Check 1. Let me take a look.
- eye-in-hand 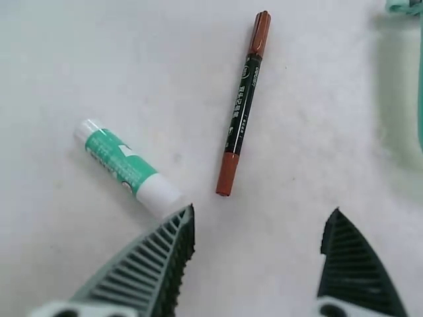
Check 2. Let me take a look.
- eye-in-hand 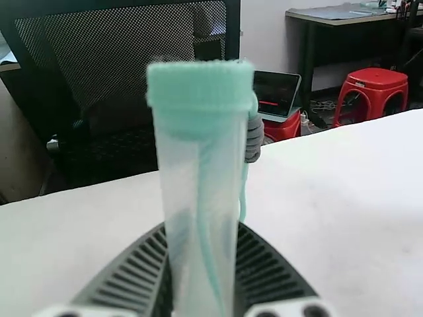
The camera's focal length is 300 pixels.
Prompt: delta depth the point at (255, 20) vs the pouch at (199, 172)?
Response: Approximately 1.944 meters.

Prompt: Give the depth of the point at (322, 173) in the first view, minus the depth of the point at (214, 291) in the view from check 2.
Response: 0.048 meters.

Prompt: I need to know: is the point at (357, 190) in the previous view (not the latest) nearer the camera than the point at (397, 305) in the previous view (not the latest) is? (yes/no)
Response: No.

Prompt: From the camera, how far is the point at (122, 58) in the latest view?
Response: Approximately 0.620 meters.

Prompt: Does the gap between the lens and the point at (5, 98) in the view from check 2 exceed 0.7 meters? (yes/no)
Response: Yes.

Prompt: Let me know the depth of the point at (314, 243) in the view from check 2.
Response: Approximately 0.296 meters.

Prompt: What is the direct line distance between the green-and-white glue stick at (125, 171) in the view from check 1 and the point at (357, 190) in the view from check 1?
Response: Approximately 0.130 meters.

